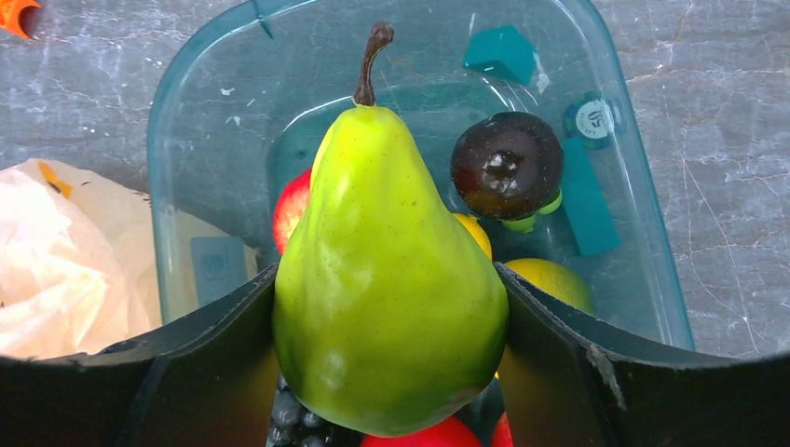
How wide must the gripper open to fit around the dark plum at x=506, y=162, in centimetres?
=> Around 6.1 centimetres
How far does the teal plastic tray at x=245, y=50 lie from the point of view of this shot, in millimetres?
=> Around 230 millimetres
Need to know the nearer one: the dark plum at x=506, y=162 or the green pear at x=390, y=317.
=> The green pear
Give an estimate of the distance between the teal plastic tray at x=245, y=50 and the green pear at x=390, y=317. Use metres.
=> Around 0.201 metres
